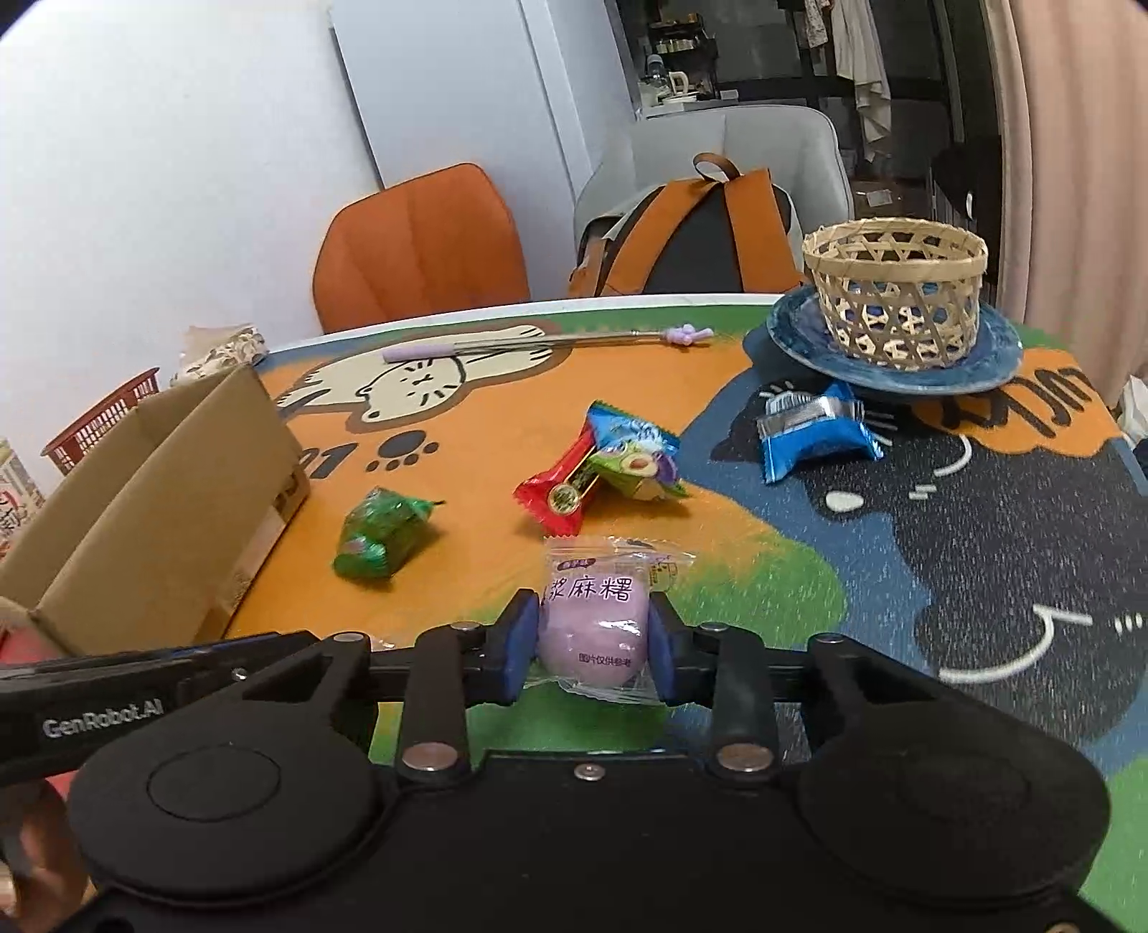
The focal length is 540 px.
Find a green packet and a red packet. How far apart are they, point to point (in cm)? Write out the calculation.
Green packet: at (636, 458), depth ≈ 23.1 cm
Red packet: at (556, 497), depth ≈ 24.1 cm
Offset in the image plane ≈ 3.9 cm
Depth offset = 24.1 - 23.1 = 1.0 cm
Total distance = √(offset in the image plane² + depth offset²) = √(3.9² + 1.0²) = 4.0 cm
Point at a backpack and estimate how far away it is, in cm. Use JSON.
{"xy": [695, 235], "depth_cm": 64.9}
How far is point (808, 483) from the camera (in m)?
0.23
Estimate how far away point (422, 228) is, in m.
1.03
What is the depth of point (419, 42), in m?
0.84
